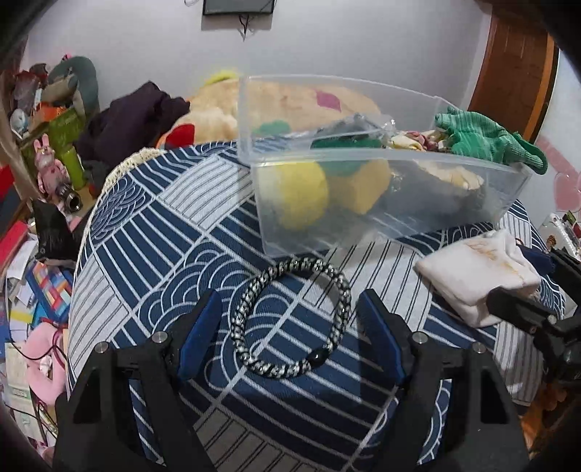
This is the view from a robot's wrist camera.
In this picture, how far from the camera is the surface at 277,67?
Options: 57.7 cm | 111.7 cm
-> 111.7 cm
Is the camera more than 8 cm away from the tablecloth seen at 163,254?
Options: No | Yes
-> Yes
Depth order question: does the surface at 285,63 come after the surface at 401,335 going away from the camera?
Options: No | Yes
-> Yes
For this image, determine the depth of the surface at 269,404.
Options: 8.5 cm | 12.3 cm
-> 8.5 cm
